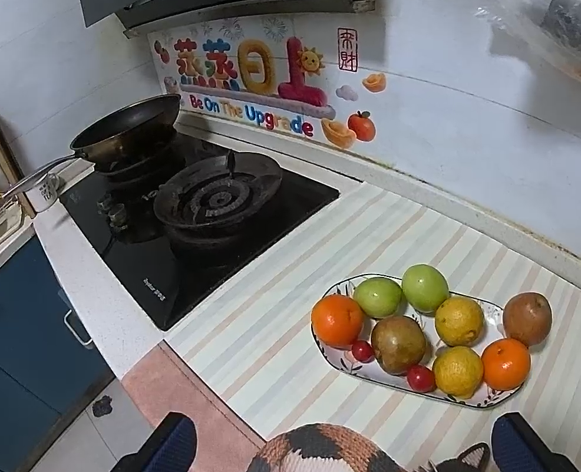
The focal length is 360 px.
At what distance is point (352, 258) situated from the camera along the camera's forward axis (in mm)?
547

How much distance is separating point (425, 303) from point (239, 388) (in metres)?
0.25

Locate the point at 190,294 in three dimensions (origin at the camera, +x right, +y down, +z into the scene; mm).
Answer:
(-155, 84, 534)

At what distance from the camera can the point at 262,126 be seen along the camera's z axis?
2.816 feet

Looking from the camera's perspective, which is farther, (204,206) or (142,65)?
(142,65)

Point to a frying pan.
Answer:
(128,130)

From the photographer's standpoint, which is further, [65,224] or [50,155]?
[50,155]

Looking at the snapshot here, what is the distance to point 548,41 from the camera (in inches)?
11.00

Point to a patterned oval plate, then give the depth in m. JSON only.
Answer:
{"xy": [494, 396], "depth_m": 0.325}

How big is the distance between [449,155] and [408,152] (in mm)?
79

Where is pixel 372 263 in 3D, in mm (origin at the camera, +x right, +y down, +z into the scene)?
(123, 41, 533)

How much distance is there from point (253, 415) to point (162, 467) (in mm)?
333

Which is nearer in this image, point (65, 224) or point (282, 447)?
point (282, 447)

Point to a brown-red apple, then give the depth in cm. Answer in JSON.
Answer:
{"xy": [527, 319], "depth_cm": 33.2}

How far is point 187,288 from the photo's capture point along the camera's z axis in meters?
0.54

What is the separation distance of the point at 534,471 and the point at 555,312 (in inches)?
19.18

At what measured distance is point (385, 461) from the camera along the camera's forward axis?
0.32 m

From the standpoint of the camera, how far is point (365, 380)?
15.39 inches

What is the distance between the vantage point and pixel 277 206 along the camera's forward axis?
66.8 cm

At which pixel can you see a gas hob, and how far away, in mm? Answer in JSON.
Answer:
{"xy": [198, 221], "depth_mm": 621}

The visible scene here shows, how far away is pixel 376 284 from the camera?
1.404 ft
